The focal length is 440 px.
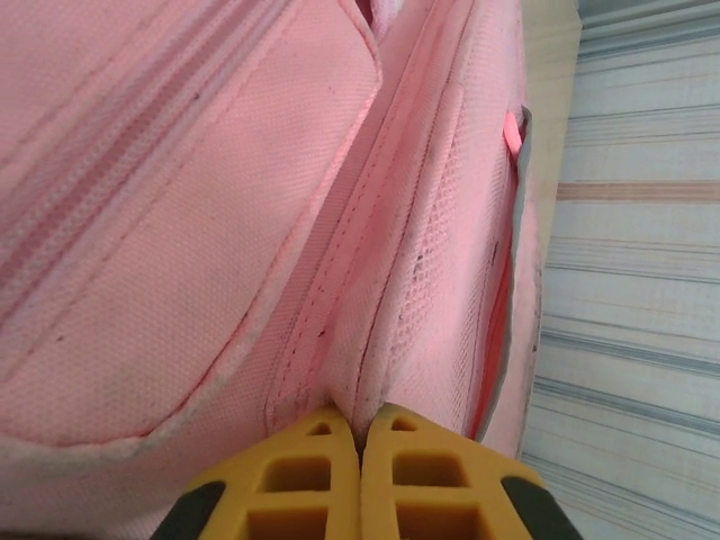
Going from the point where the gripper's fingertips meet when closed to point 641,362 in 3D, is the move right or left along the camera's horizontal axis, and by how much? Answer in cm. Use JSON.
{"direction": "right", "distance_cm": 38.0}

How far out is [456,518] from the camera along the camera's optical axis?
60 mm

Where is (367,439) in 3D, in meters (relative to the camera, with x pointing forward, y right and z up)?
(0.076, 0.002, -0.030)

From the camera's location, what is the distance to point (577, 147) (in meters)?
0.667

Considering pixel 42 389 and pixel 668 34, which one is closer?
pixel 42 389

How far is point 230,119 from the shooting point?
0.080 meters

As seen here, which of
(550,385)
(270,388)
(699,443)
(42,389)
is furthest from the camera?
(550,385)

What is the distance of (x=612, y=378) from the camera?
1.948 feet

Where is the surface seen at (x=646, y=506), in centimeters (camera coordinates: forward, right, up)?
(55.3, 37.1, -30.5)

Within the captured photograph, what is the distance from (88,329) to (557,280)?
0.680 metres

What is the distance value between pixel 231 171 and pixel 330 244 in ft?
0.102

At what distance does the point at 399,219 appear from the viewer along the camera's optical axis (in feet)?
0.310

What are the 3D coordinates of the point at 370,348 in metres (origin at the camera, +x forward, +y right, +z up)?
(0.085, 0.003, -0.016)

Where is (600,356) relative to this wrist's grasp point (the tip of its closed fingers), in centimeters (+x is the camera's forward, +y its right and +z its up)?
(51.3, 34.1, -9.0)

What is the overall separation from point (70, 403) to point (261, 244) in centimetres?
4.2

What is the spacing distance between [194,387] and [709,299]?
66.5cm

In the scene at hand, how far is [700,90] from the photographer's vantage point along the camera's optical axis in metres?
0.586

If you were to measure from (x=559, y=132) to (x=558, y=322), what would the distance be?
0.894 feet

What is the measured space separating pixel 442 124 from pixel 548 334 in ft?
2.041

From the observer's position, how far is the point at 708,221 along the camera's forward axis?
55.9cm

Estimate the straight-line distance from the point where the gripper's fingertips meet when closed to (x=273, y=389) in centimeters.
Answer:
2.0

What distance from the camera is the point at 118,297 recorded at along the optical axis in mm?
69

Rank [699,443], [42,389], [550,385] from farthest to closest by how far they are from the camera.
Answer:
[550,385], [699,443], [42,389]

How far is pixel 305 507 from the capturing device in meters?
0.059

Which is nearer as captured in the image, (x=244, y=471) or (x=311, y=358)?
(x=244, y=471)

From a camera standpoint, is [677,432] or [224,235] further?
[677,432]

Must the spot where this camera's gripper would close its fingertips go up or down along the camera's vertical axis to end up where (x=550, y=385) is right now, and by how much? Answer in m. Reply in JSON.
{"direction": "down", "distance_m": 0.138}
